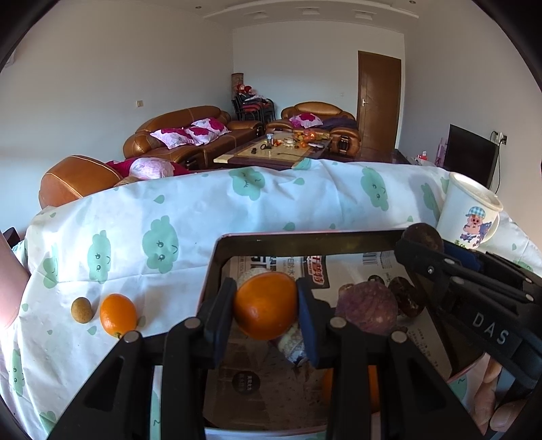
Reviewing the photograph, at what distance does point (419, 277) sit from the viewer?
0.553ft

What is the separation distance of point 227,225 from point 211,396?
0.566 feet

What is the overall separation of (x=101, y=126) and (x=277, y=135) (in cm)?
206.8

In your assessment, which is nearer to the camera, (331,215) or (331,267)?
(331,267)

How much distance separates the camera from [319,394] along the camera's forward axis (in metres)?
0.105

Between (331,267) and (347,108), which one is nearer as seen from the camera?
(331,267)

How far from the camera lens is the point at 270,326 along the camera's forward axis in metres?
0.092

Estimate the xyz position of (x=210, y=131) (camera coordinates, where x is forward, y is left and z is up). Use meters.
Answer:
(2.456, 0.722, 1.328)

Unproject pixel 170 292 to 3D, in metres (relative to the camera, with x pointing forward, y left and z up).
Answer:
(0.181, 0.092, -0.059)

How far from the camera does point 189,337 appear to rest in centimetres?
6.6

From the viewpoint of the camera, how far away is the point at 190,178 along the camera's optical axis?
241 mm

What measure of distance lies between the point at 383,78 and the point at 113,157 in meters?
4.698

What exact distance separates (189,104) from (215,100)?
75.3 centimetres

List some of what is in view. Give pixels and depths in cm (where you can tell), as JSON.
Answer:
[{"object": "orange", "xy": [265, 309], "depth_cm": 9.2}, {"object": "purple fruit", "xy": [367, 307], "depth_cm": 10.9}, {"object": "cloud-print cloth", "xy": [169, 210], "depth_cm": 22.1}, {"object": "brown-green fruit", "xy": [81, 309]}, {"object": "paper-lined tray", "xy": [216, 257], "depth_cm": 16.7}]

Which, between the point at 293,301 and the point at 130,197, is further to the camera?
the point at 130,197

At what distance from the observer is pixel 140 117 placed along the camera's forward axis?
6.663 feet

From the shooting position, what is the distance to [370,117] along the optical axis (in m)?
3.303

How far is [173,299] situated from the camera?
0.174 meters
